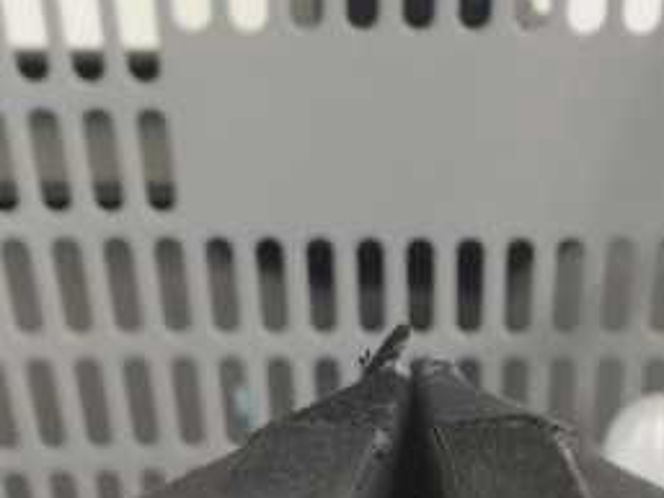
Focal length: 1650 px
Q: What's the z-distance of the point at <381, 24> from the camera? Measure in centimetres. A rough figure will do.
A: 50 centimetres
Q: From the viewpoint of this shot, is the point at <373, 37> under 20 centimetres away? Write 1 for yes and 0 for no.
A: 0
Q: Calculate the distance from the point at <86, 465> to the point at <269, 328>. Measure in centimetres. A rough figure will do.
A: 8 centimetres
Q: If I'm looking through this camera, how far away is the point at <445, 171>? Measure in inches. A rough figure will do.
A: 20 inches
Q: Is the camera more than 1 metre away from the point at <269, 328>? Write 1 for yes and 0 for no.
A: 0
